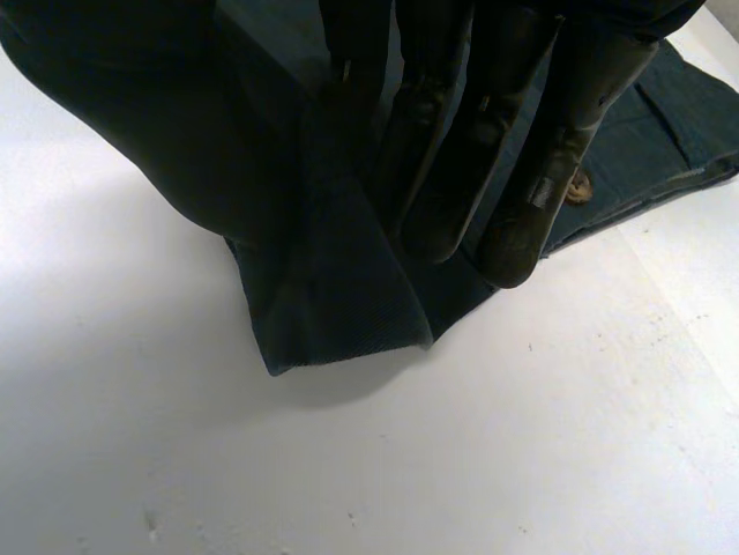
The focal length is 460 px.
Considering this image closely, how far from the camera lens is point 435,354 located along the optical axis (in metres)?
0.15

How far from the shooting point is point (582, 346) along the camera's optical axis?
0.17m

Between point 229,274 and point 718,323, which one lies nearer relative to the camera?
point 229,274

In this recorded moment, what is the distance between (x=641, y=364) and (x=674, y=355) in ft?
0.08

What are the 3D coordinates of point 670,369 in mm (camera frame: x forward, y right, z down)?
(190, 128, 40)

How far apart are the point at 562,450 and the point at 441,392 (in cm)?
4.7

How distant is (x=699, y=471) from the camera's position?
16.9 centimetres

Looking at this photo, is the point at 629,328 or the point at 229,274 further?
the point at 629,328

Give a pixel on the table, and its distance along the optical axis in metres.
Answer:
[462, 463], 0.137 metres

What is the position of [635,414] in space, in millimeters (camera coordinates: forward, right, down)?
(170, 102, 53)

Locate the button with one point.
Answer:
(575, 187)

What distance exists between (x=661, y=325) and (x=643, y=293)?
0.02 m

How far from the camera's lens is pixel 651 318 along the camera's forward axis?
20.0 centimetres

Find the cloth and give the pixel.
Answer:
(348, 300)

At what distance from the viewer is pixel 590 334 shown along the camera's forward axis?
0.18 metres

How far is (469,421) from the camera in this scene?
144 mm

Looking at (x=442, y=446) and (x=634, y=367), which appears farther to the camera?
(x=634, y=367)

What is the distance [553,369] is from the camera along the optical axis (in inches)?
6.48

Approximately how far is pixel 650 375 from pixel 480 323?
0.265 feet

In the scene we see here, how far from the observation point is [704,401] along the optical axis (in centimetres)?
18.9
